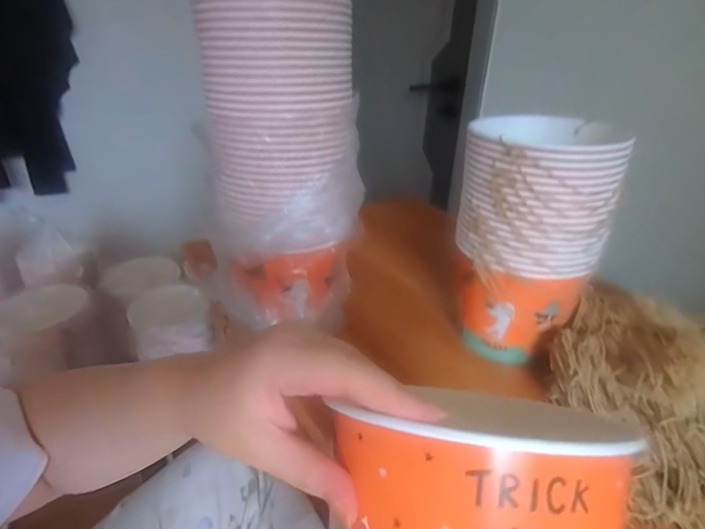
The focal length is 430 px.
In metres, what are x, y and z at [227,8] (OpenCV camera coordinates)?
(-0.114, -0.234, 0.396)

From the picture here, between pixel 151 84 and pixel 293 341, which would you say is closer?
pixel 293 341

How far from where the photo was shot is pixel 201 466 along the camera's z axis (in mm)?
523

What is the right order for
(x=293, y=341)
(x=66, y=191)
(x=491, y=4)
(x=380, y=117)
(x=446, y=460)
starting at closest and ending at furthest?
(x=446, y=460) → (x=293, y=341) → (x=491, y=4) → (x=380, y=117) → (x=66, y=191)

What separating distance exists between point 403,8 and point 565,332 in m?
1.042

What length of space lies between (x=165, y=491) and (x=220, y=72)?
1.542 ft

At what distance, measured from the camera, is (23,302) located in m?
0.907

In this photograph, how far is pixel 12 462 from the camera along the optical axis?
0.298 metres

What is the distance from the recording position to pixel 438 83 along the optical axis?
1.208 m

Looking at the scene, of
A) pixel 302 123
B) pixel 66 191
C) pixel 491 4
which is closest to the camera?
pixel 302 123

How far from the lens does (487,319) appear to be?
520 millimetres

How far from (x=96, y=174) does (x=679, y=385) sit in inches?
74.74

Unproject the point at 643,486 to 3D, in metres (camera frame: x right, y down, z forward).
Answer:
(0.250, 0.191, 0.371)

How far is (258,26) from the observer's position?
0.400 meters

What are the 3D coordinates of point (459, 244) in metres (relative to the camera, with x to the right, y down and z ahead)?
(0.127, -0.024, 0.511)

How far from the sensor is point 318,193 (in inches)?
18.61

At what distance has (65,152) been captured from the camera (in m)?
1.620

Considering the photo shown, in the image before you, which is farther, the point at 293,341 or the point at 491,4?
the point at 491,4

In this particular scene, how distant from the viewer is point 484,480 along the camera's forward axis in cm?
16.9

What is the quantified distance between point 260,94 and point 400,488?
373 mm

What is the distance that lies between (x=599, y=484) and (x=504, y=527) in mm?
44

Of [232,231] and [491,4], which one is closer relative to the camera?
[232,231]

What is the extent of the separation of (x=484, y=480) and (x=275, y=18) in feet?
1.326
